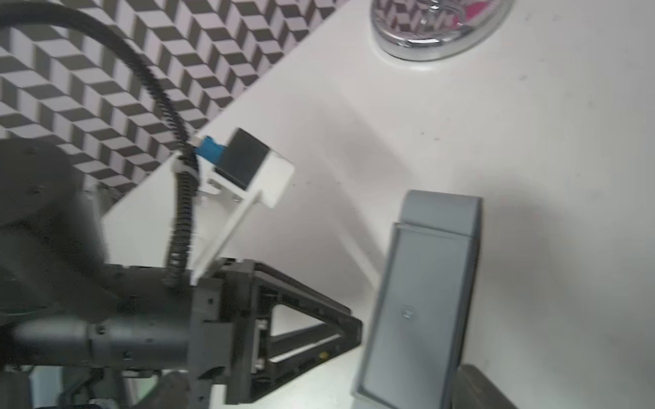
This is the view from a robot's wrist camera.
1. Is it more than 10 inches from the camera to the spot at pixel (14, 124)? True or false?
True
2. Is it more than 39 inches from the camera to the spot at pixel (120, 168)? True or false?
False
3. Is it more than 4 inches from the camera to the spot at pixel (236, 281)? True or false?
True
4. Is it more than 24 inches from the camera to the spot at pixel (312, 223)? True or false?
False
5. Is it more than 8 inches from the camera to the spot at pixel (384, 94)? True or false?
True
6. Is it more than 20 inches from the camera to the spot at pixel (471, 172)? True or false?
False
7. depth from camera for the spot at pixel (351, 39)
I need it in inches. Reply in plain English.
It's 16.3 inches away.
